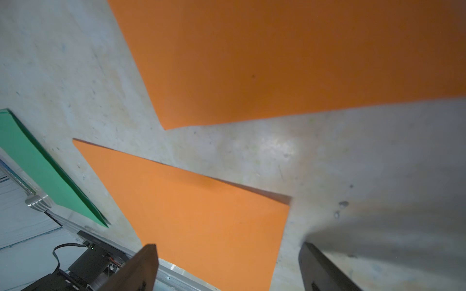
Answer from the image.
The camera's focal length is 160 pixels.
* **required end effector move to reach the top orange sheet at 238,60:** right 0.2 cm, then up 8.9 cm, then back 0.0 cm
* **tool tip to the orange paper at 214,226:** 3.4 cm
